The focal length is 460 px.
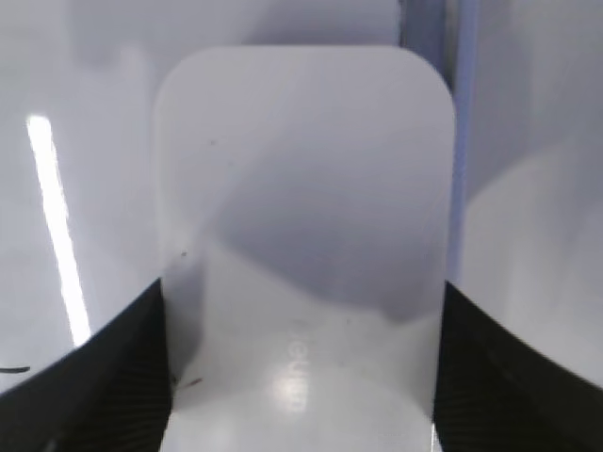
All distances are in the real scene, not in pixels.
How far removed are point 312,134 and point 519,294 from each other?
0.085m

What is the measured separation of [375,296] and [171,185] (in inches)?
1.90

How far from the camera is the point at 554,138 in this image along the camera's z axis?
0.396ft

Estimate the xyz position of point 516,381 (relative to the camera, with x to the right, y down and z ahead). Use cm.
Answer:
(3.4, 2.8, 7.4)

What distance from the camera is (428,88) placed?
0.092 meters

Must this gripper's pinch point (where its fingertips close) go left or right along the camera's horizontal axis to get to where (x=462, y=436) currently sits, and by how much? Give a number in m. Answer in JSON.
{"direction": "right", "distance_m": 0.032}

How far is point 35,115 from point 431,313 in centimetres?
11.1

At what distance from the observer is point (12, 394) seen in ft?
0.227

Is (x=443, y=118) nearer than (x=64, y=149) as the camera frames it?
Yes

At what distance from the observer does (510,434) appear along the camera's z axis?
0.072 metres

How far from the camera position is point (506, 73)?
116mm

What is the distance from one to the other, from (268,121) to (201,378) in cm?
5.7

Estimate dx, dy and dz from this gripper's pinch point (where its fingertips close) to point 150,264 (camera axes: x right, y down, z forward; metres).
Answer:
(-0.043, -0.009, 0.013)

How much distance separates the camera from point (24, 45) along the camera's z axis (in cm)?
11.6

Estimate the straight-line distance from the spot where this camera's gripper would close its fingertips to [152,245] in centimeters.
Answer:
4.6

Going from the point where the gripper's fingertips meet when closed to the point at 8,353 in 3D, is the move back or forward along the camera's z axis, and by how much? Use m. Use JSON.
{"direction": "forward", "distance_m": 0.027}

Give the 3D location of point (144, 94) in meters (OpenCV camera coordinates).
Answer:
(-0.041, -0.029, 0.119)

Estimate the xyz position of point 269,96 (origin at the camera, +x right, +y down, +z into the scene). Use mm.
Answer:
(-7, -22, 92)

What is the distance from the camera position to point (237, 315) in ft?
0.324

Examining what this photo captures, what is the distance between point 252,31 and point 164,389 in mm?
85

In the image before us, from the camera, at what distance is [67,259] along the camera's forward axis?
0.136 metres

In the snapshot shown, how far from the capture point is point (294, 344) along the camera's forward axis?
99mm

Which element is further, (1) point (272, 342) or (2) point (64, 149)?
(2) point (64, 149)

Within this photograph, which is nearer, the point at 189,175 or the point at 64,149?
the point at 189,175

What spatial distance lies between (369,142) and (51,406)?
0.229 feet
